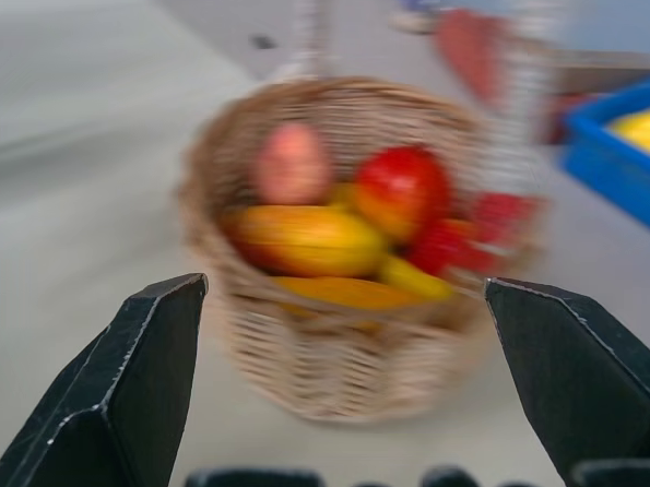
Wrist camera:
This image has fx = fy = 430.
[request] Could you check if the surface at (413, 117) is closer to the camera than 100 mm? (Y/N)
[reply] N
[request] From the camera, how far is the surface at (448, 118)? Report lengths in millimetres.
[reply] 293 mm from the camera.
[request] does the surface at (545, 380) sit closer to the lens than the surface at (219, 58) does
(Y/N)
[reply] Y
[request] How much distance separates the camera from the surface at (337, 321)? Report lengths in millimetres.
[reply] 168 mm, roughly.
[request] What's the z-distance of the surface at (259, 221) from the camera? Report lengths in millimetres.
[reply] Looks like 246 mm.
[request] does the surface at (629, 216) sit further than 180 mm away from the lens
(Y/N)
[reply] Y
